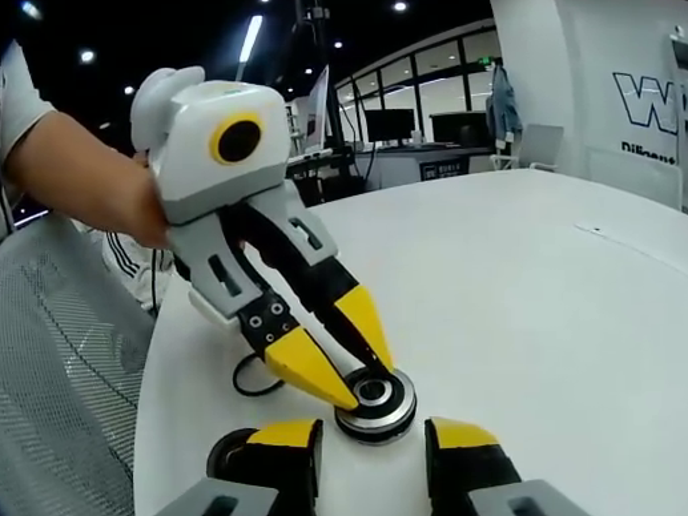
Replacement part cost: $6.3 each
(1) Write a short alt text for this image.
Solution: A hand-held gripper with yellow tips touches a round metal part on a white table.
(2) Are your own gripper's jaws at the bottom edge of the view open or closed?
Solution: Open
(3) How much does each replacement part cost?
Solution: $6.3
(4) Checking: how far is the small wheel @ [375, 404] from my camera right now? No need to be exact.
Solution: Seen from the camera, the small wheel @ [375, 404] lies at a depth of 5 inches.
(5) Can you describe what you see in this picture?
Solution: In an office-like room, a person's arm holds a white and grey gripper with yellow tips over a round black and silver part on a white table, with a grey mesh chair on the left and monitors in the background.
